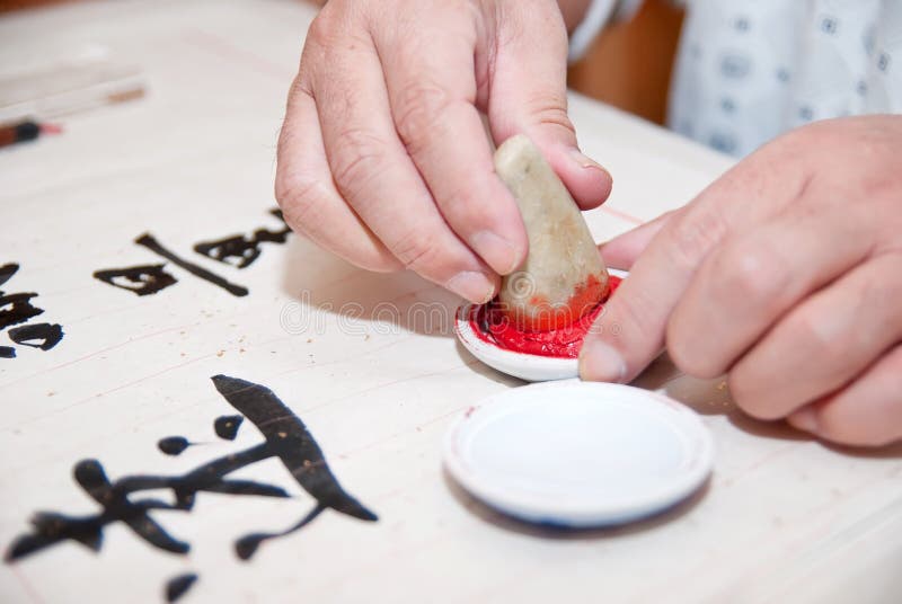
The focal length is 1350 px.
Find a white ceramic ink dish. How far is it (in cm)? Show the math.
Location: (578, 452)
Edges: (445, 452), (712, 454)
Size in the image = √((712 - 445)² + (454 - 452)²) = 267 px
Physical size ≈ 7.0 cm
Depth = focal length × physical size / size in the image = 1350 × 7.0 / 267 = 35.4 cm
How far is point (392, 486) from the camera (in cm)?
36.5
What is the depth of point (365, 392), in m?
0.41
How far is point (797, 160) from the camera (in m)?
0.38
